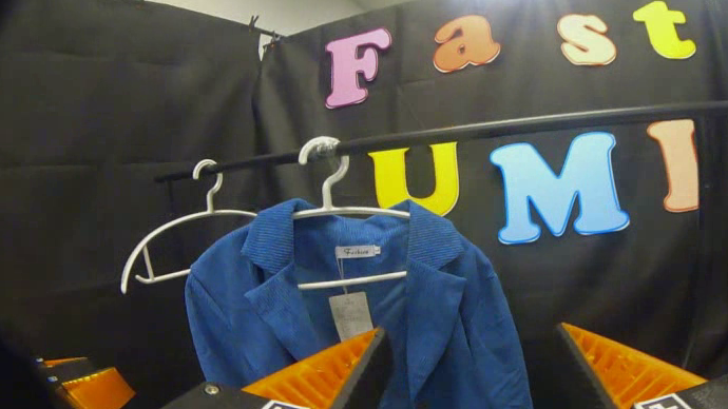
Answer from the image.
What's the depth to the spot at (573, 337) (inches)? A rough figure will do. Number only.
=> 5
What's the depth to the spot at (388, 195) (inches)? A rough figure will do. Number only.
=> 44
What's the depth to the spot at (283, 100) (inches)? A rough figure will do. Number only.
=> 52
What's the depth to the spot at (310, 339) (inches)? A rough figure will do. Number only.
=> 14
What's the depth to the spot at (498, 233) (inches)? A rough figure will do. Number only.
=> 35
